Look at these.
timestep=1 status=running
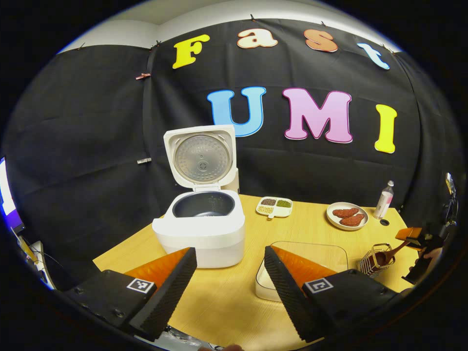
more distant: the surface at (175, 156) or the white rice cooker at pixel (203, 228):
surface at (175, 156)
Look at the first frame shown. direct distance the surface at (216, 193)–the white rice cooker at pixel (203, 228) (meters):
0.26
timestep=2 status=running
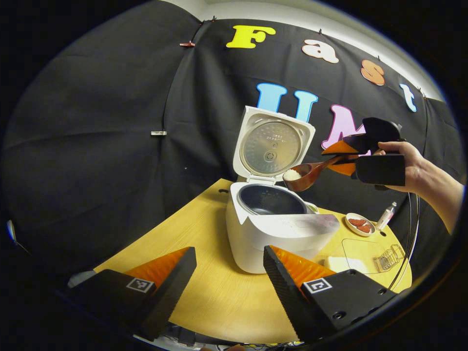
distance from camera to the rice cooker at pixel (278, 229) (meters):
0.25
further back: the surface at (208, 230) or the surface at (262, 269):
surface at (208, 230)
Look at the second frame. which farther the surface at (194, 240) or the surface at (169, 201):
surface at (169, 201)
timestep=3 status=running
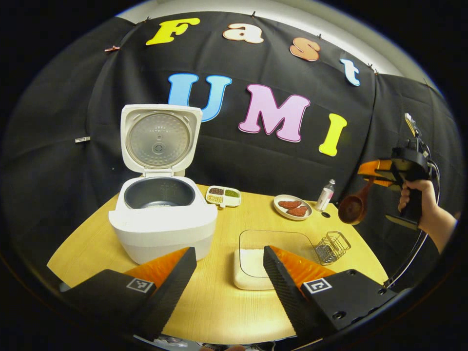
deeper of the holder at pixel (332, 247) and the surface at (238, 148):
surface at (238, 148)
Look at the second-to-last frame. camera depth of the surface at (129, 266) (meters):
0.23
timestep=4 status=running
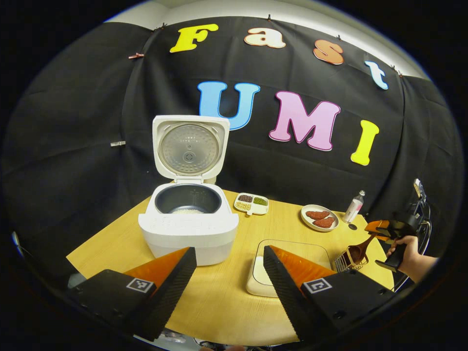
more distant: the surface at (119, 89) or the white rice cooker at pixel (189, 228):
surface at (119, 89)
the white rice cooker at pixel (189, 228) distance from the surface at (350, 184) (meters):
0.94
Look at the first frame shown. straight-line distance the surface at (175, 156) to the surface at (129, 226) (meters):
0.82
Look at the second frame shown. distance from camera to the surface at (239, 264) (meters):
0.30
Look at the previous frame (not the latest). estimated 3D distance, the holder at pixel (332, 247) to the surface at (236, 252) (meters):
0.31
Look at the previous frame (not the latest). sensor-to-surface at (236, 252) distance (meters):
0.39
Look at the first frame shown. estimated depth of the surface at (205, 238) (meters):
0.30
